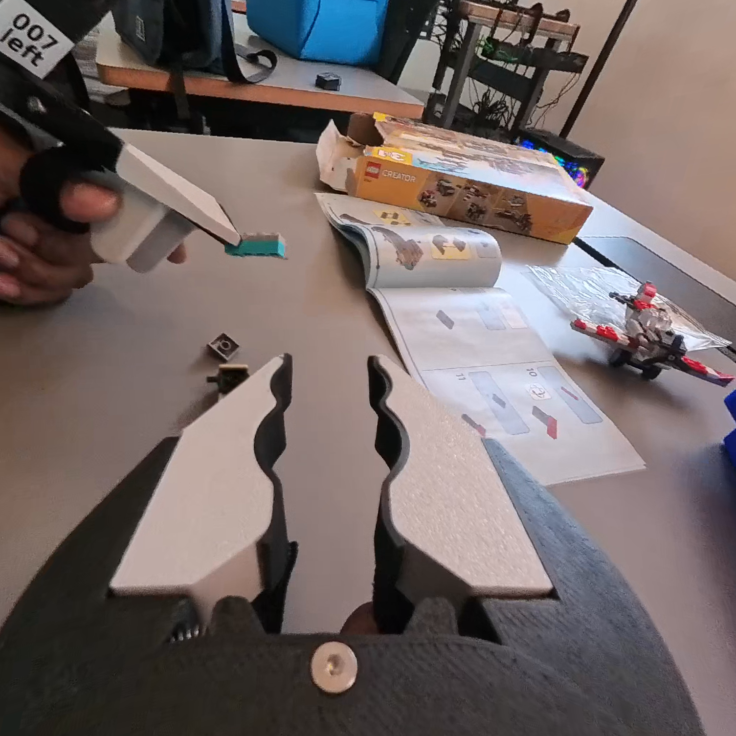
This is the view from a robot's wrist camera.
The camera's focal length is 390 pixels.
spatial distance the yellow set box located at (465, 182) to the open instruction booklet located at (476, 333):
227 mm
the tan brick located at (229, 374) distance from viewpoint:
218 mm
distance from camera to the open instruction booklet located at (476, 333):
318 mm
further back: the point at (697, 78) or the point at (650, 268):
the point at (697, 78)
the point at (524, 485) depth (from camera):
85 mm
